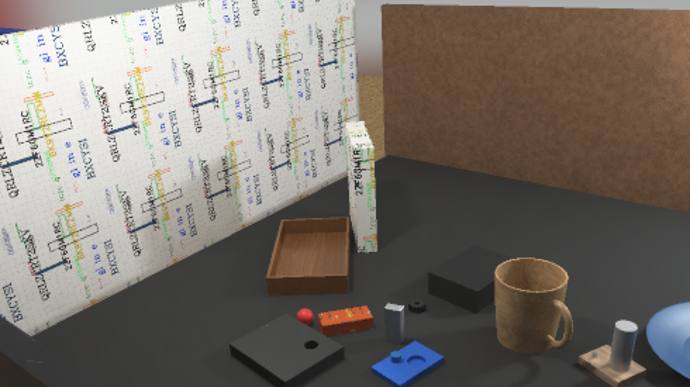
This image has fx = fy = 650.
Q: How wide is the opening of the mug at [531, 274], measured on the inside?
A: ~0.091m
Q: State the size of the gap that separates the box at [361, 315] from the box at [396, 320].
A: ~0.030m
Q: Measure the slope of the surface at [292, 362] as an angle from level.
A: ~0 deg
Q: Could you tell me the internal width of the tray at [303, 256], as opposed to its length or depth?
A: ~0.126m
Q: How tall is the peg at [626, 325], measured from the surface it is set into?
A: ~0.064m
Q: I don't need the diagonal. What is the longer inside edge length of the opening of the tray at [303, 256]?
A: ~0.224m
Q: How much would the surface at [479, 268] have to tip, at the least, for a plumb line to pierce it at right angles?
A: ~0 deg
